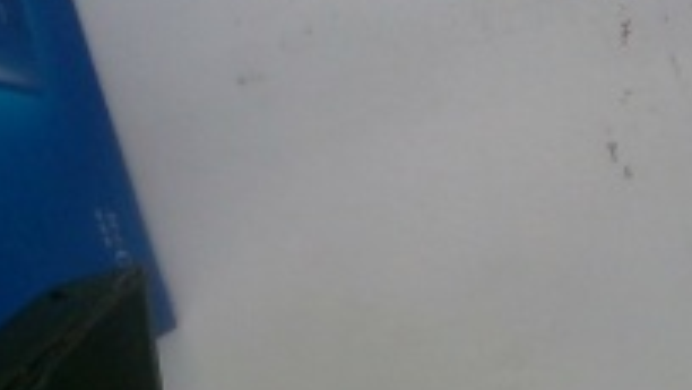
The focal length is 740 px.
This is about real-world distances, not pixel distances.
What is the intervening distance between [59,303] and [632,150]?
0.767 feet

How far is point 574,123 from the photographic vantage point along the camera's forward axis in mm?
276

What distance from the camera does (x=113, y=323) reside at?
9.1 cm

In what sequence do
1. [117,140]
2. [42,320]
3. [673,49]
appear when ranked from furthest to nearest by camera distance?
[117,140], [673,49], [42,320]

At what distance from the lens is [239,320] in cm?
29.8

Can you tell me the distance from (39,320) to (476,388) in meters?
0.227

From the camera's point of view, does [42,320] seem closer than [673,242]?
Yes

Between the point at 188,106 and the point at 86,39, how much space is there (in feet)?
0.150

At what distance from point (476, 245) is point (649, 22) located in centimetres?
10.6

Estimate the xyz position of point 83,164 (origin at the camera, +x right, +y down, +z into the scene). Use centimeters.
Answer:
(-9.0, -1.0, 26.3)

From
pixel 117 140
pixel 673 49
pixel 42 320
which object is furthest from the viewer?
pixel 117 140

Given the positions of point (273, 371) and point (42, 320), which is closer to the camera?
point (42, 320)

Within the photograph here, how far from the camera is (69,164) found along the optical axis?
25.4 centimetres

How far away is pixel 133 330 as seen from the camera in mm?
97

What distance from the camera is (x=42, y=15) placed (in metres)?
0.267

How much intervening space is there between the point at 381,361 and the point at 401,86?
0.356ft

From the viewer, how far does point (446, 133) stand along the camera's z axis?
28.3 cm

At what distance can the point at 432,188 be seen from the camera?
0.285 meters

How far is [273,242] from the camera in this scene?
29.4cm

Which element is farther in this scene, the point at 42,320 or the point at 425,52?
the point at 425,52

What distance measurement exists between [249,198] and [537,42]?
12.6 centimetres

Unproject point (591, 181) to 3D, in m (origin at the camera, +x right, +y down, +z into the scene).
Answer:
(0.095, -0.005, 0.277)

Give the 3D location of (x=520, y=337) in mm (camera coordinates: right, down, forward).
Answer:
(70, 57, 284)
